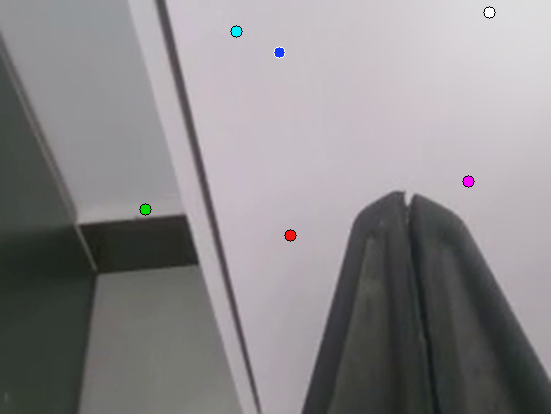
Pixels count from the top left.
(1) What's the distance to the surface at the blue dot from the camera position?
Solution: 11.8 in
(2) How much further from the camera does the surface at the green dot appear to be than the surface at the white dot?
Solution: 17.3 in
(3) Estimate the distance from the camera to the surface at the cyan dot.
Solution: 11.5 in
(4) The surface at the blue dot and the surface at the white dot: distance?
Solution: 3.2 in
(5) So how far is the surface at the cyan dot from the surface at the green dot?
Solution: 17.8 in
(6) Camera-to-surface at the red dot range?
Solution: 14.7 in
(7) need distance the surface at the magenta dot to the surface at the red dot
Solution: 3.5 in
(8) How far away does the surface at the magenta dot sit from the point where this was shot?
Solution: 13.8 in
